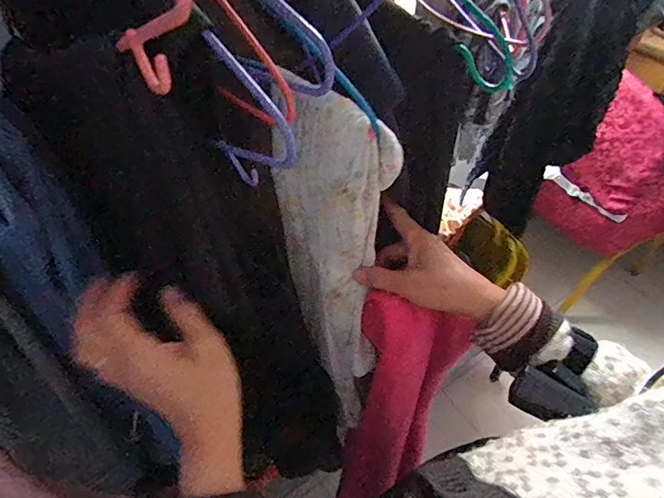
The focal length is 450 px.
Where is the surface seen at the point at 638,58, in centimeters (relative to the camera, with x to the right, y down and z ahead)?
(103.8, -64.5, 144.3)

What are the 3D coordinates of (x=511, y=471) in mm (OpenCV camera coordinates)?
(119, 148, 288)

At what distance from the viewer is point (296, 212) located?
41.6cm

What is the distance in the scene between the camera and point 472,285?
15.92 inches

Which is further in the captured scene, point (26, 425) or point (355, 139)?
point (26, 425)

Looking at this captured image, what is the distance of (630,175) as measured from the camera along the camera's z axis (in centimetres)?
124.5

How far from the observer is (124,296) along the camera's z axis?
13.29 inches

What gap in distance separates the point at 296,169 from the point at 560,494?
0.295m

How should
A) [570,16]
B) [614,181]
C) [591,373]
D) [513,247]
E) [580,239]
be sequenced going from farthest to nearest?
[580,239] → [614,181] → [513,247] → [570,16] → [591,373]

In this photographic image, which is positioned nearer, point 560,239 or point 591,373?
point 591,373

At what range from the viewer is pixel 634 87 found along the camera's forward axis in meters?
1.091

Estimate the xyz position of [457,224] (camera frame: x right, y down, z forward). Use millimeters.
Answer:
(308, -60, 1075)

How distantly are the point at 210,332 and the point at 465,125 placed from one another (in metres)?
0.515

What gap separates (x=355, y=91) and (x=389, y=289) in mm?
195

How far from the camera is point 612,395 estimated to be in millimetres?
363

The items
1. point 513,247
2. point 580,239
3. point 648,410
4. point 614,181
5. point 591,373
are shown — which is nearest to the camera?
point 648,410

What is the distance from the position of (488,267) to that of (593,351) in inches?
31.84

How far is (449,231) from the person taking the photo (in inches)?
42.21

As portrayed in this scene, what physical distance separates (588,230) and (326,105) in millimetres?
1592

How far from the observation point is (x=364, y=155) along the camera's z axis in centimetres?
32.1

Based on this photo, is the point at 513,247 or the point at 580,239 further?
the point at 580,239

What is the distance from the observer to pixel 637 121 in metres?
1.166

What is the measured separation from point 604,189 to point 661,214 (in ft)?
1.539
